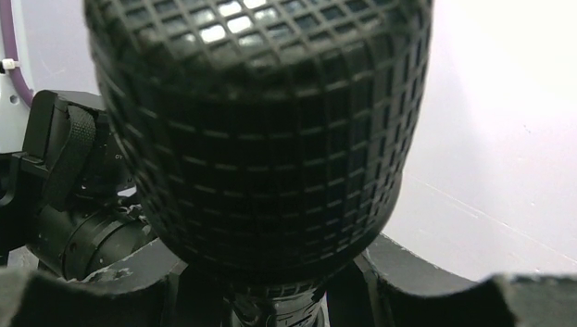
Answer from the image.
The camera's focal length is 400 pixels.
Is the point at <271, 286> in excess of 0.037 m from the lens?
Yes
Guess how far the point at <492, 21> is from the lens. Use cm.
It's about 69.2 cm away.
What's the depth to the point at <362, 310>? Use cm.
Close to 8.0 cm.
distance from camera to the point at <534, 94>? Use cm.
About 64.1 cm from the camera.
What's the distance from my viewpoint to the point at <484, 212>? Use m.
Approximately 0.680 m.
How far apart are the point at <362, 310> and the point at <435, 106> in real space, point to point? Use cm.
About 74.2 cm apart.
